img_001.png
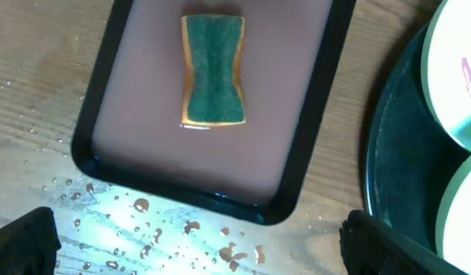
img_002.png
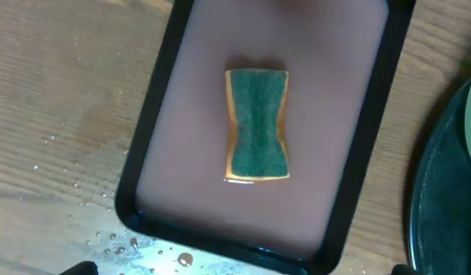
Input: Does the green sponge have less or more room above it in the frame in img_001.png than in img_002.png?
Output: Less
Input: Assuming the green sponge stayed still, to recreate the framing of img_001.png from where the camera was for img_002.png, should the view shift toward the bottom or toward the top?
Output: Toward the bottom
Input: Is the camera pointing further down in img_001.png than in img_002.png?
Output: Yes
